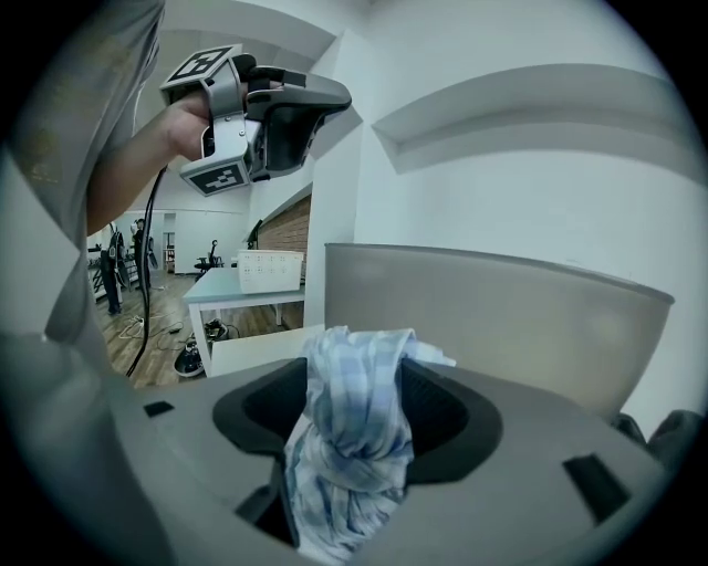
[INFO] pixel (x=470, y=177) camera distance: 0.386 m
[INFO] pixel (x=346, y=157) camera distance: 0.537 m
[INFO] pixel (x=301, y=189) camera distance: 1.043 m
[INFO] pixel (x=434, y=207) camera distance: 0.493 m
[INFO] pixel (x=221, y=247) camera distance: 3.574 m
